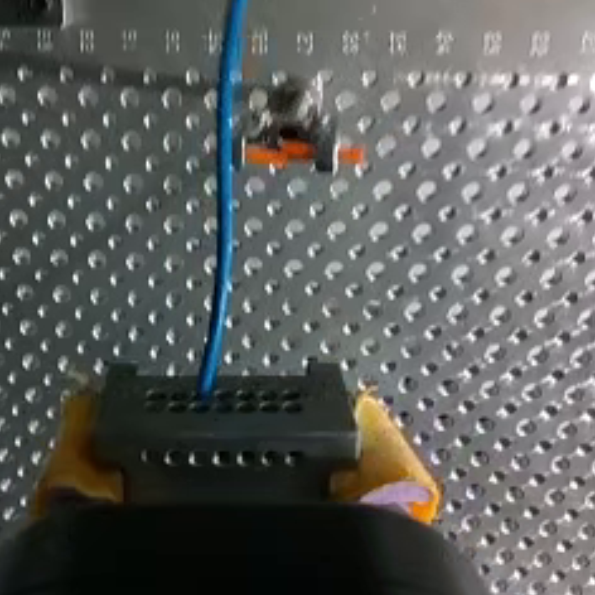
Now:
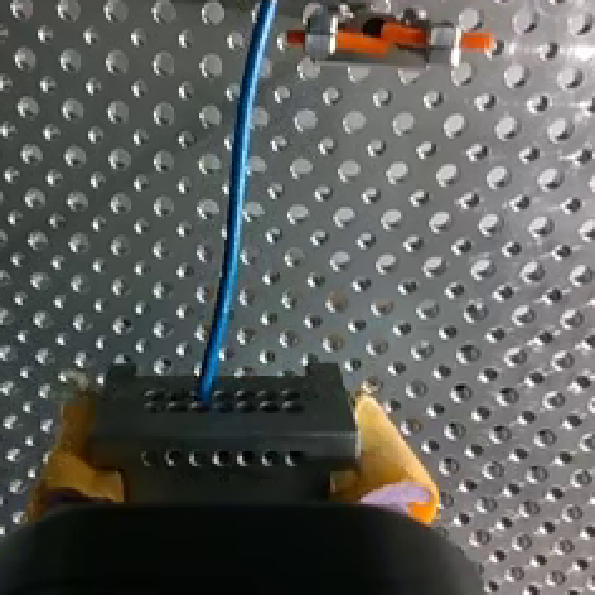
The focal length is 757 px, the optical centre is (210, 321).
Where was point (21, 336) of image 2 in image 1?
[11, 377]
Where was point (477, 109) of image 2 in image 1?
[400, 175]
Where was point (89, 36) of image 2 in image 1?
[66, 119]
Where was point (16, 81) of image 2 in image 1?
[3, 157]
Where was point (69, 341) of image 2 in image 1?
[54, 381]
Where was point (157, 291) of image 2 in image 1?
[132, 334]
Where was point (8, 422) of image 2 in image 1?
[1, 455]
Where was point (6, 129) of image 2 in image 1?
out of view
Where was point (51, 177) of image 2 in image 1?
[36, 238]
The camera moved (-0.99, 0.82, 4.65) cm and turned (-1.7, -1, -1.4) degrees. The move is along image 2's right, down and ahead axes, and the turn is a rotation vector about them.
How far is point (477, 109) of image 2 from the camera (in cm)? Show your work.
In image 1: (400, 175)
Lens distortion: small
With the camera's turn undone = (400, 175) rotated by (1.7, 1, 1.4) degrees = (419, 156)
Parallax in x = 419 - 477 = -58 px
Pixels from centre = 419 - 210 = 209 px
Depth = (focal length * move right - pixels from centre * move ahead) / parallax = (757 * (-0.99) - 209 * 4.65) / (-58) = (-749.43 - 971.85) / (-58) = -1721.28 / (-58) = 29.7 cm
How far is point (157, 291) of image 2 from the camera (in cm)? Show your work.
In image 1: (132, 334)
Lens distortion: small
With the camera's turn undone = (132, 334) rotated by (1.7, 1, 1.4) degrees = (145, 310)
Parallax in y = 310 - 291 = 19 px
Pixels from centre = 310 - 321 = -11 px
Depth = (focal length * move down - pixels from centre * move ahead) / parallax = (757 * 0.82 - (-11) * 4.65) / 19 = (620.74 - (-51.15)) / 19 = 671.89 / 19 = 35.4 cm
